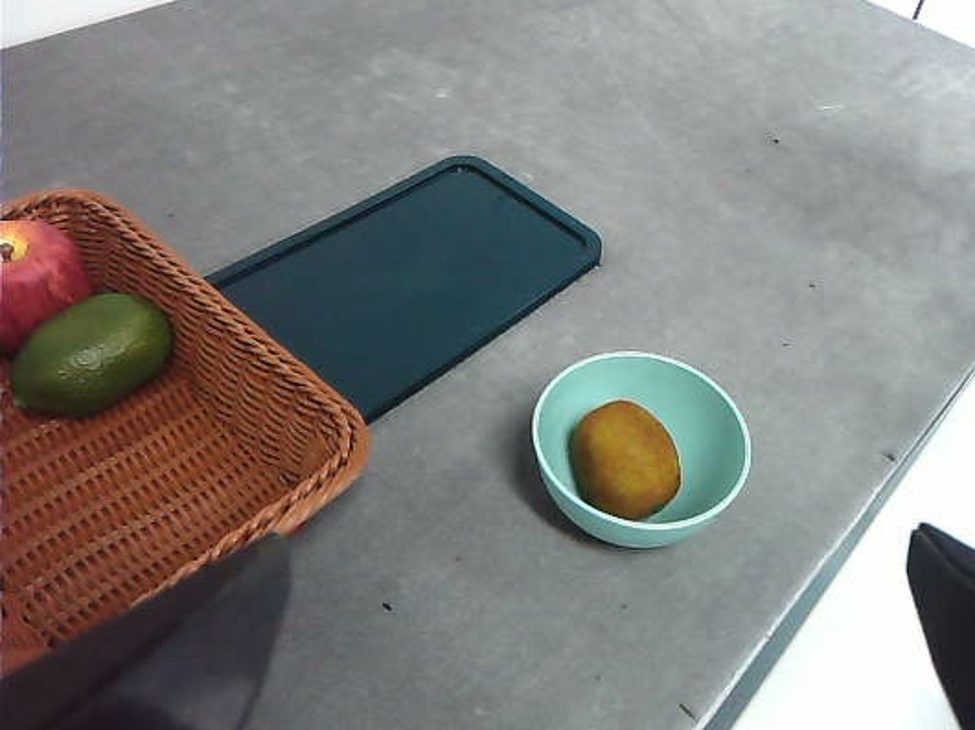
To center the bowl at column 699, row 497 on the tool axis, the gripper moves 0.053 m right and 0.169 m down.
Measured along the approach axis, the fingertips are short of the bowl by 0.304 m.
